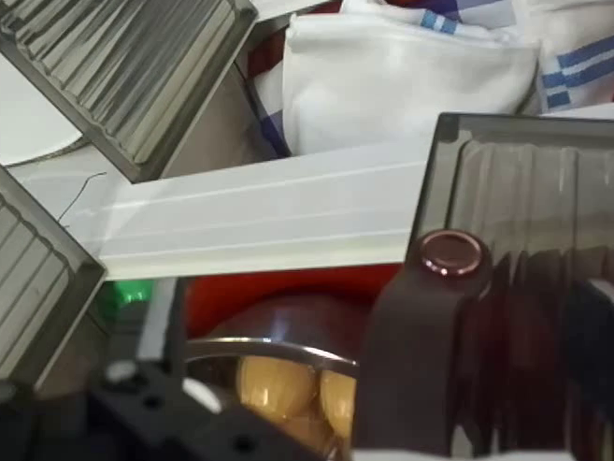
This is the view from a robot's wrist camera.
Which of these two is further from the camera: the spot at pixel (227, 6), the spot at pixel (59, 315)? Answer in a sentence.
Of the spot at pixel (227, 6) and the spot at pixel (59, 315), the one with the larger depth is the spot at pixel (227, 6).

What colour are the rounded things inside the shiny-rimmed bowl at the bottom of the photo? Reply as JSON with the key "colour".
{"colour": "tan"}

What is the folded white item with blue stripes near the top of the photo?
It is a folded cloth, like a kitchen towel.

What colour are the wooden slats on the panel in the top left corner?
It isn't wooden; it's a see-through, ribbed grey panel.

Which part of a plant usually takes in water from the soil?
The roots

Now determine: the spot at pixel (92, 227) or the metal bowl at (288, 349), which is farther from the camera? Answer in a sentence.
In this photo, of the spot at pixel (92, 227) and the metal bowl at (288, 349), the more distant one is the spot at pixel (92, 227).

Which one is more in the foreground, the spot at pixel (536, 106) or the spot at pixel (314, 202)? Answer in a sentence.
Of the spot at pixel (536, 106) and the spot at pixel (314, 202), nearest the camera position is the spot at pixel (314, 202).

